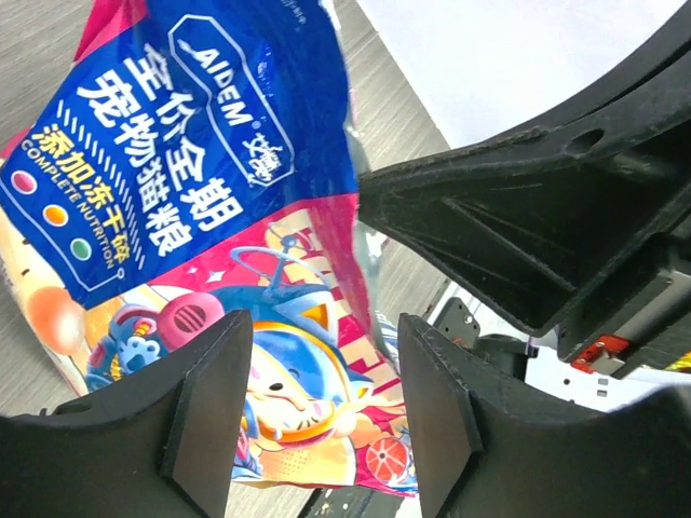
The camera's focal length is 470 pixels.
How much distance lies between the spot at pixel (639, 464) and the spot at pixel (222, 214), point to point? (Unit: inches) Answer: Approximately 7.2in.
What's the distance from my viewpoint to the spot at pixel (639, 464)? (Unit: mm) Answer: The spot at pixel (639, 464) sits about 39mm away.
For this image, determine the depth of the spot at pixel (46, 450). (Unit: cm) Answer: The spot at pixel (46, 450) sits about 4.5cm away.
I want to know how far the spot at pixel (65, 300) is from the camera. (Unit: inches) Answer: I'd say 9.4in.
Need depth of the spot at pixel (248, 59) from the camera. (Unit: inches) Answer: About 6.7in.
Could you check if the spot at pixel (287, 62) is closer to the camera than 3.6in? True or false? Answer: false
